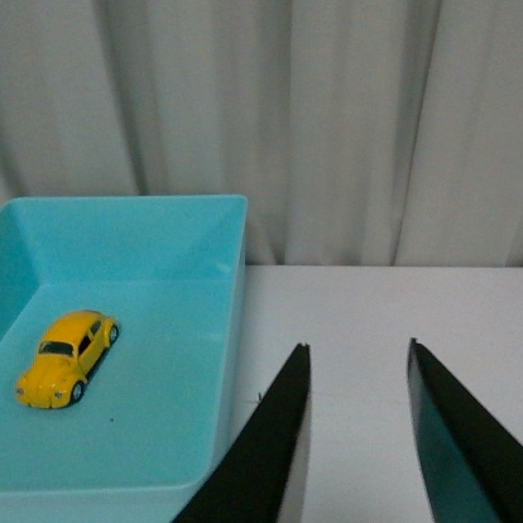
Q: Are the gripper fingertips closer than 85 cm to the glossy yellow beetle toy? Yes or no?
A: yes
